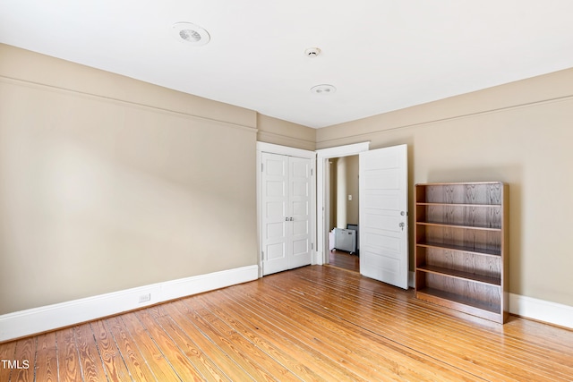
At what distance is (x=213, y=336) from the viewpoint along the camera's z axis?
2502 millimetres

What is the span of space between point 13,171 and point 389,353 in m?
3.69

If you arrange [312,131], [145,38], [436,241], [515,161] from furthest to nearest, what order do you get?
[312,131] > [436,241] > [515,161] > [145,38]

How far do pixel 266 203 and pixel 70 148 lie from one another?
8.38 feet

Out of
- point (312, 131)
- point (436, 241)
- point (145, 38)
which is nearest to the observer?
point (145, 38)

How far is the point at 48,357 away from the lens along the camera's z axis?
2170mm

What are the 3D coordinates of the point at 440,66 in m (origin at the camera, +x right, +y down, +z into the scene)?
(1.55, -1.26, 2.68)

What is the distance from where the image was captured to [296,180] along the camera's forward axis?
4.78 m

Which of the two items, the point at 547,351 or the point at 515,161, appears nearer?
the point at 547,351

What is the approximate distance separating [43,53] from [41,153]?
0.95 meters

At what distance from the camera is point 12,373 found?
1.97 m

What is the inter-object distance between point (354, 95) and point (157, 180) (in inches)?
106

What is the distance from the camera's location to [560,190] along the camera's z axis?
107 inches

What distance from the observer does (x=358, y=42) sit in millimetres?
2275

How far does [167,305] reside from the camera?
10.4ft

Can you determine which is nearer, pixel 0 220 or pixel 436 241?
pixel 0 220

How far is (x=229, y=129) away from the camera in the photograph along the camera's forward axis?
12.7ft

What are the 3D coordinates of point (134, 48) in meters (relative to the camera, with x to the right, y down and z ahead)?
(-1.38, -1.29, 2.41)

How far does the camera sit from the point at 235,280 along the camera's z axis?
3877mm

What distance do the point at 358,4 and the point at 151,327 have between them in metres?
3.33

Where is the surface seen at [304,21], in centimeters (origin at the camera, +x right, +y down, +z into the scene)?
(14, -128, 200)

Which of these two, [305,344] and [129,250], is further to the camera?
[129,250]

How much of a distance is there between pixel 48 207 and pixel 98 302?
109 cm
